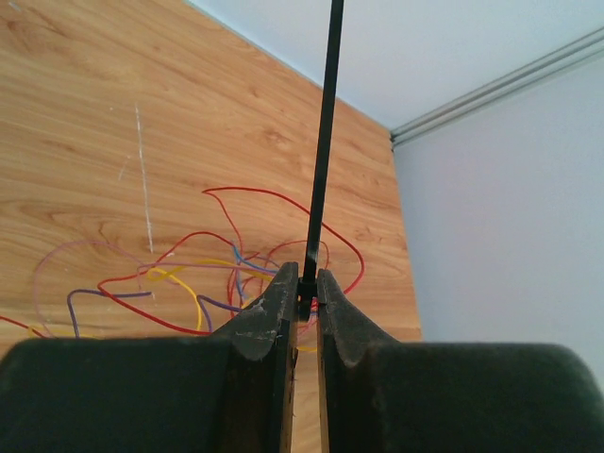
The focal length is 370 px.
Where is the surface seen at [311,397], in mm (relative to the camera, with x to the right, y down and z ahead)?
(5, 218, 477)

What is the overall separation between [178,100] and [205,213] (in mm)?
144

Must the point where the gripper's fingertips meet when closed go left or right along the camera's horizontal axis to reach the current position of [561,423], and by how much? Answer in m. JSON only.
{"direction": "right", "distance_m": 0.021}

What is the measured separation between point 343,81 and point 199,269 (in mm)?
492

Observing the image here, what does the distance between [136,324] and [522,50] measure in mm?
776

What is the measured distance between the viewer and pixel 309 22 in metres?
0.574

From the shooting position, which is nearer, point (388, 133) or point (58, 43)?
point (58, 43)

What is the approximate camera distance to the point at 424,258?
2.706 ft

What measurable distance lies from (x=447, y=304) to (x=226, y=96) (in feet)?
1.942

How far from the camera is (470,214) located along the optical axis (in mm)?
771

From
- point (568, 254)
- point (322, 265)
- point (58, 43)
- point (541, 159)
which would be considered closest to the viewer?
point (58, 43)

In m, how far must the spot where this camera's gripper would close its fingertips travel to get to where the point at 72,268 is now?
0.264

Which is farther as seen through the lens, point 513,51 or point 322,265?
point 513,51

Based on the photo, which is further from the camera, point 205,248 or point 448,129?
point 448,129

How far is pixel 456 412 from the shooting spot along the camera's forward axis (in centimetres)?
3.0

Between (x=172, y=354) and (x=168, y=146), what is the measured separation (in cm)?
42.7

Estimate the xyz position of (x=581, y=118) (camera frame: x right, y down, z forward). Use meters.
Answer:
(0.497, -0.202, 0.660)

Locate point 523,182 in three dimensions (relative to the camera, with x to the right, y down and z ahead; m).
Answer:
(0.419, -0.092, 0.710)

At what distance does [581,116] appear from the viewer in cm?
66.0

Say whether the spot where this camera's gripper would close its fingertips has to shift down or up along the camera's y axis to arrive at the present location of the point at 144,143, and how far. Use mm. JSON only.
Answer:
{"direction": "up", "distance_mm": 112}

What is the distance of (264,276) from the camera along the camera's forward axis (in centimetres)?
47.3

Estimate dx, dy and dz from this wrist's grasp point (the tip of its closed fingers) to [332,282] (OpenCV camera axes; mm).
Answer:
(9, -1, -25)

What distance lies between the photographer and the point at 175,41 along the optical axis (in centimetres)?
46.5

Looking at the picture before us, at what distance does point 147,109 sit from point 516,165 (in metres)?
0.670

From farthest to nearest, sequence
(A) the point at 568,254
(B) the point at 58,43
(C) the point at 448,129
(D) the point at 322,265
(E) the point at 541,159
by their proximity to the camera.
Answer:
(C) the point at 448,129, (E) the point at 541,159, (A) the point at 568,254, (D) the point at 322,265, (B) the point at 58,43

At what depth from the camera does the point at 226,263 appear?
436 millimetres

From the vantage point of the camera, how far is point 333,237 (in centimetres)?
60.1
